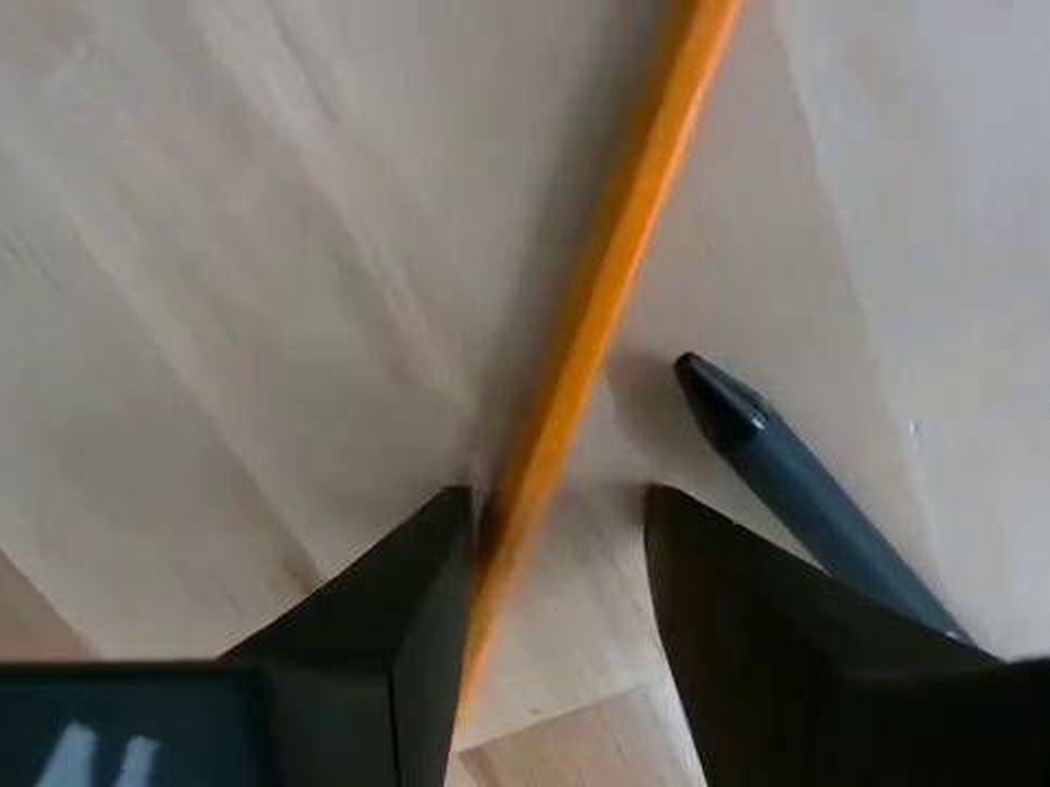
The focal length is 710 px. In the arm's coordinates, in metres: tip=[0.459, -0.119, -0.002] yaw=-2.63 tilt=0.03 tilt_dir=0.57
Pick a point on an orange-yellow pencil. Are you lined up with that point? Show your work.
Orange-yellow pencil: at (602, 285)
Where the gripper would land: (566, 515)
Gap right in the picture ≈ 0.003 m
Gap up in the picture ≈ 0.037 m
Picture right, in the arm's axes = (cos(yaw), sin(yaw)) = (cos(-2.63), sin(-2.63)) = (-0.872, -0.490)
Picture up, in the arm's axes = (-sin(yaw), cos(yaw)) = (0.490, -0.872)
Move = gap right × picture right + gap up × picture up = 0.003 × (-0.872, -0.490) + 0.037 × (0.490, -0.872) = (0.016, -0.034) m
Goal = tip + move = (0.459, -0.119) + (0.016, -0.034) = (0.475, -0.153) m
Distance to move = √(0.016² + (-0.034)²) = 0.038 m
Lined up (within 0.02 m)? 0.038 ≥ 0.02, so no
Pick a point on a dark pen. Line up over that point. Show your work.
Dark pen: at (784, 484)
Where the gripper would land: (566, 515)
Gap right in the picture ≈ 0.029 m
Gap up in the picture ≈ 0.010 m
Picture right, in the arm's axes = (cos(yaw), sin(yaw)) = (cos(-2.63), sin(-2.63)) = (-0.872, -0.490)
Picture up, in the arm's axes = (-sin(yaw), cos(yaw)) = (0.490, -0.872)
Move = gap right × picture right + gap up × picture up = 0.029 × (-0.872, -0.490) + 0.010 × (0.490, -0.872) = (-0.020, -0.023) m
Goal = tip + move = (0.459, -0.119) + (-0.020, -0.023) = (0.439, -0.142) m
Distance to move = √((-0.020)² + (-0.023)²) = 0.030 m
Lined up before moving (within 0.02 m)? 0.030 ≥ 0.02, so no
